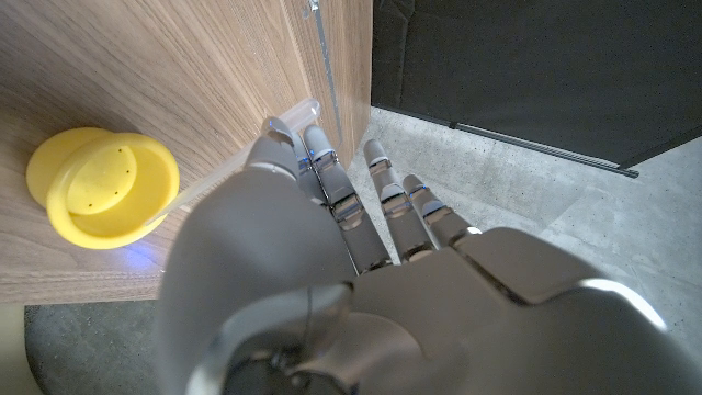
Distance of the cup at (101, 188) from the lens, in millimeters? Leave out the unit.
204

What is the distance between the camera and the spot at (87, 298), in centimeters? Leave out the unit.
23.0

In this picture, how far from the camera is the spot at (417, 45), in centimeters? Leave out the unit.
70.1

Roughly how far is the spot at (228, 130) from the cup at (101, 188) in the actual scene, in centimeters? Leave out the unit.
14.8

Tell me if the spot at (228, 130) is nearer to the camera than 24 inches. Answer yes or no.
yes

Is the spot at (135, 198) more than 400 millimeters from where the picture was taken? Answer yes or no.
no

